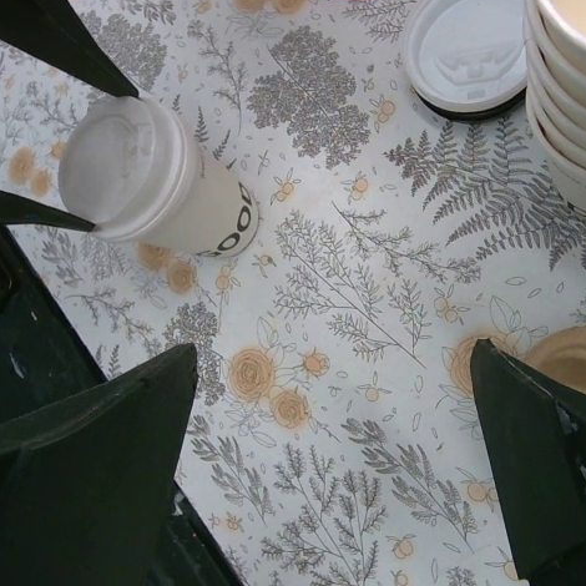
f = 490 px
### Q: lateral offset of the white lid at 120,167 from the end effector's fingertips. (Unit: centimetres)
left by 12.6 cm

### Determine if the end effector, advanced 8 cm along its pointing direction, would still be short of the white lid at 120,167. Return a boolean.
true

